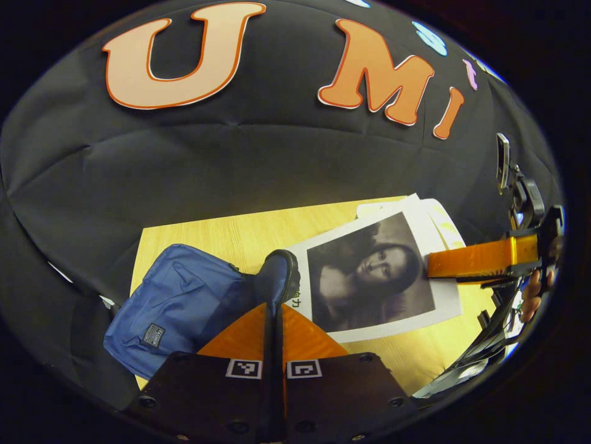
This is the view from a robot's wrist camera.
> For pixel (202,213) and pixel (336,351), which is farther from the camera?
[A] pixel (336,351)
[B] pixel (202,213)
B
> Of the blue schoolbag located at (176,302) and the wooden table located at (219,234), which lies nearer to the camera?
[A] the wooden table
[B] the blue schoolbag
B
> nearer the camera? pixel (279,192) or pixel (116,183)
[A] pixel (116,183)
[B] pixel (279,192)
A
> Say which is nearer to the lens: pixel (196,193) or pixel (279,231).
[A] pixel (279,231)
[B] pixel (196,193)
B
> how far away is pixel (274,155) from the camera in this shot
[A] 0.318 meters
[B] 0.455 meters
B
